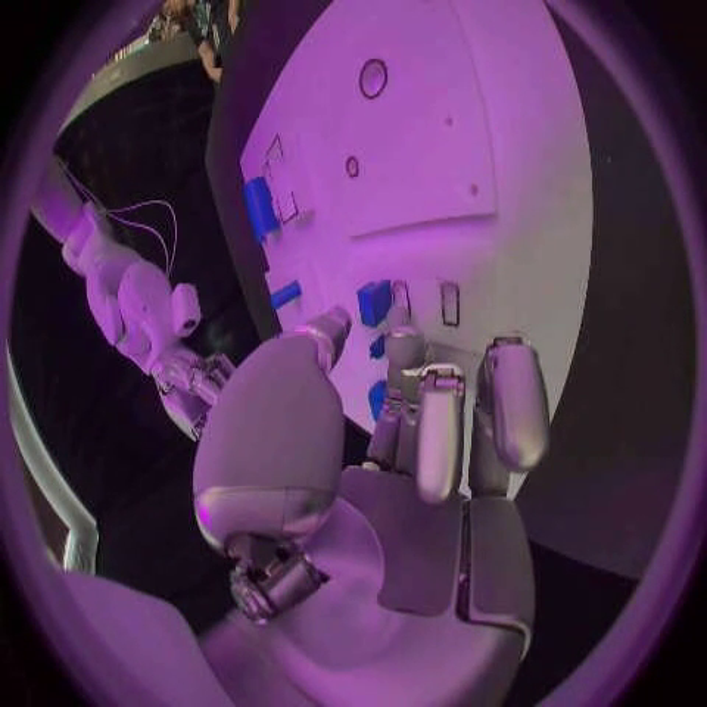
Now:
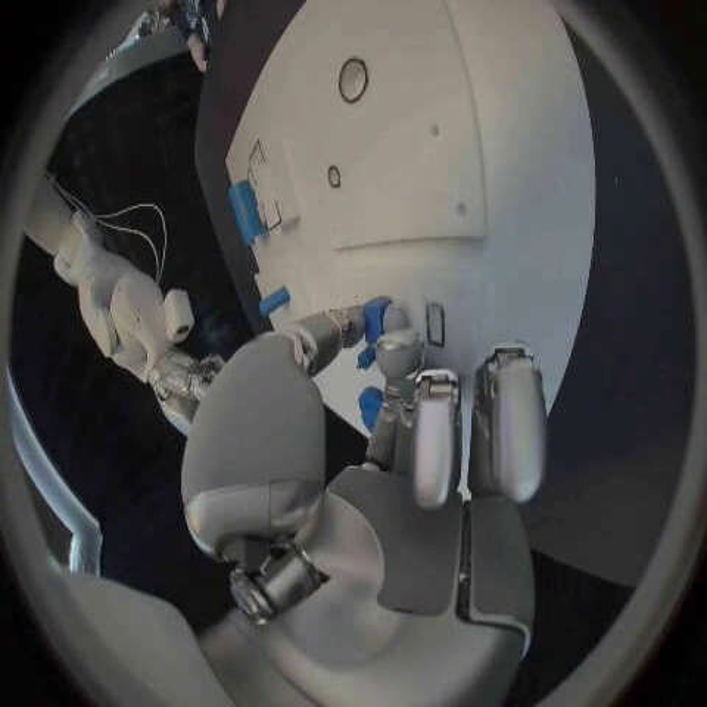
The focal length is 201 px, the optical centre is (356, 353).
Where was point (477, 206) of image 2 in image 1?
[488, 188]
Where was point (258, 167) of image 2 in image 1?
[275, 162]
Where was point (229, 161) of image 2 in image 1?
[243, 159]
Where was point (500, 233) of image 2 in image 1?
[509, 212]
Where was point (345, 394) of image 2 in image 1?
[356, 389]
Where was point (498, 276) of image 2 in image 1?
[509, 252]
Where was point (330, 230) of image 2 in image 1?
[347, 218]
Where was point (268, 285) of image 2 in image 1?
[279, 279]
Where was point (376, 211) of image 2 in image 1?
[393, 197]
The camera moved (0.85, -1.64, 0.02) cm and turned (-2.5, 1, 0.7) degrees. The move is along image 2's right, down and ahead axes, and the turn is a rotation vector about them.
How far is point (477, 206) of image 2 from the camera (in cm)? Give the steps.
Same point in image 1: (488, 188)
Lens distortion: too large to triangulate
Depth by eye ≈ 7.1 cm
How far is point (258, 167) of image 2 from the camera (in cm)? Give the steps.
Same point in image 1: (275, 162)
Lens distortion: too large to triangulate
Depth by eye ≈ 14.8 cm
